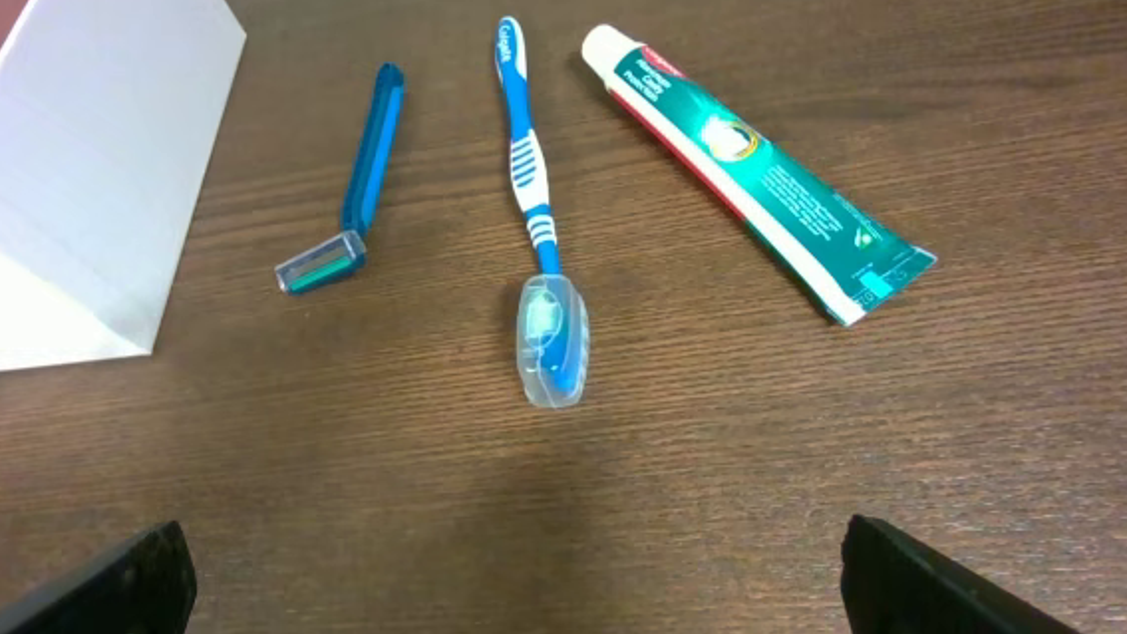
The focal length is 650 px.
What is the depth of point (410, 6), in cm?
32.2
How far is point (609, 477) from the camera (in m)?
0.18
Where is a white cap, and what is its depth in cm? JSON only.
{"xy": [607, 44], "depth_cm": 24.3}
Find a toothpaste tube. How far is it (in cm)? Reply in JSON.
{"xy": [853, 263], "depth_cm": 19.1}
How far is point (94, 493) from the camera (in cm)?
21.7
